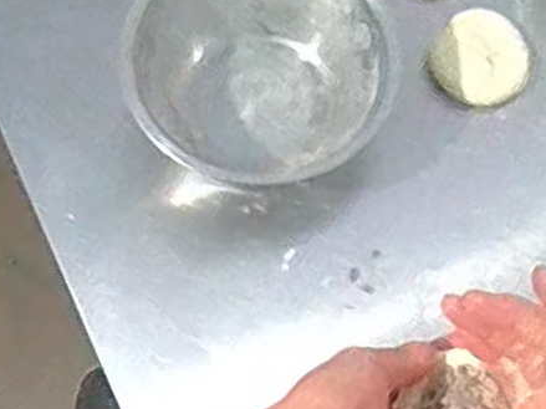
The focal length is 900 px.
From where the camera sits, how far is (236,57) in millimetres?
767

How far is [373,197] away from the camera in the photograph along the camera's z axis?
73.4cm

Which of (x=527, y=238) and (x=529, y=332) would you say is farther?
(x=527, y=238)

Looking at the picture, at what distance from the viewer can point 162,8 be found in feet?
2.366

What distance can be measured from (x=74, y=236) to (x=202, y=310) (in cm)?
12.0

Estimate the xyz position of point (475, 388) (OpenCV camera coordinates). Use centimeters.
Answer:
(10.6, 9.7, 47.3)

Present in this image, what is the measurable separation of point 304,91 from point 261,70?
0.043 meters

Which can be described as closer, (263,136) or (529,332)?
(529,332)

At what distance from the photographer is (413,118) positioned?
0.759m

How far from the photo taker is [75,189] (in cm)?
73.8

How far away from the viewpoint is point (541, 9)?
0.799m

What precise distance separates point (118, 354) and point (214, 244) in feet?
0.385

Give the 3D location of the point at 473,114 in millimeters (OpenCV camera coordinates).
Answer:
(166, -74, 751)

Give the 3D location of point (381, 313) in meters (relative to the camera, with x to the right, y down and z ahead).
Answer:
(0.084, 0.086, 0.703)

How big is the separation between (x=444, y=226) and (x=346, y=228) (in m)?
0.078

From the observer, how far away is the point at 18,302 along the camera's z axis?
5.103ft

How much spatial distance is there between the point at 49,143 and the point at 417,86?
31.4 cm

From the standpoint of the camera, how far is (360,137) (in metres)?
0.671

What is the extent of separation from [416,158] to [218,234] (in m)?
0.174

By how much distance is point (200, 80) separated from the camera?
2.459 feet
